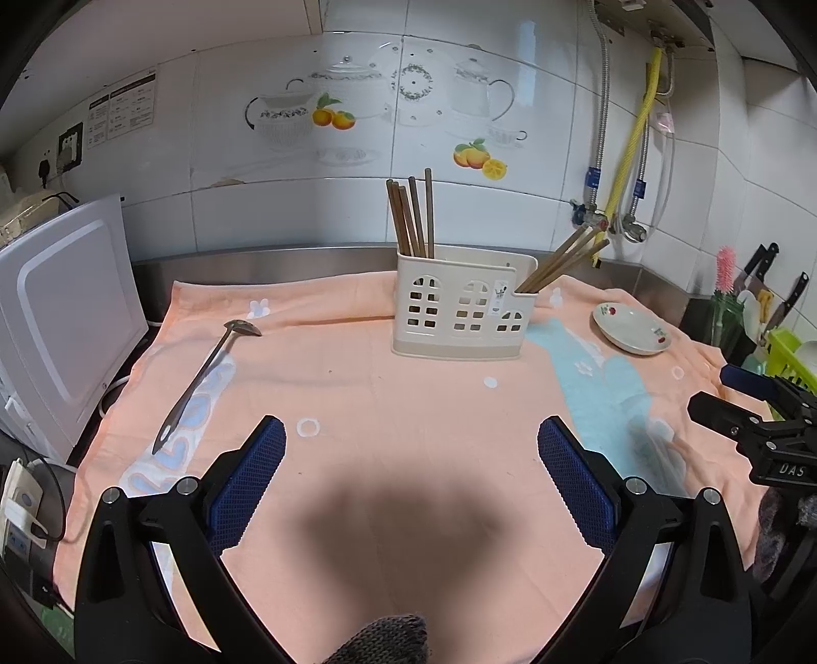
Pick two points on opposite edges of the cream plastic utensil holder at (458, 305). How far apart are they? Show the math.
Actual size ≈ 15.5 cm
Edge pixels: (461, 359), (469, 248)
Size in pixels = √((469 - 461)² + (359 - 248)²) = 111 px
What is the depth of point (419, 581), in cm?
18.4
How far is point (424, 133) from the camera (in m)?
0.421
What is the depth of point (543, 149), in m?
0.464
